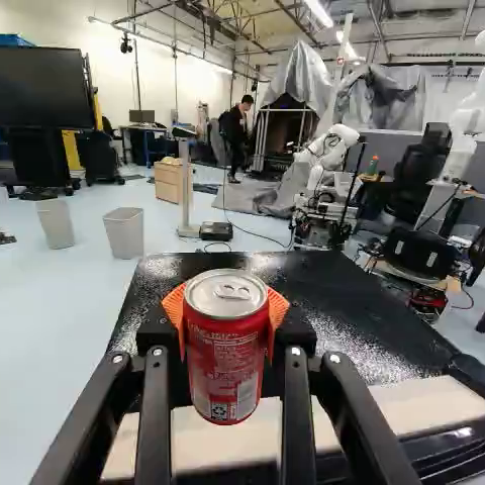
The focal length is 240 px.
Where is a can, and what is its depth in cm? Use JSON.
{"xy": [224, 300], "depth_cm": 14.9}
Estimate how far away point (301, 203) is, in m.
2.356
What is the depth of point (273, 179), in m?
5.629
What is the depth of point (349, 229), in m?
2.242
